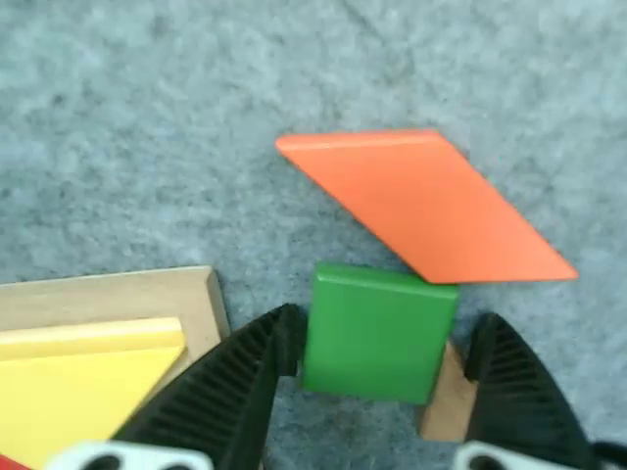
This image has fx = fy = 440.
Determine the physical width of the green square at (377, 334). Answer: About 3.5cm.
Of the orange parallelogram at (426, 206) and the yellow triangle at (79, 387), which sits deeper in the scene? Answer: The yellow triangle, I'd say.
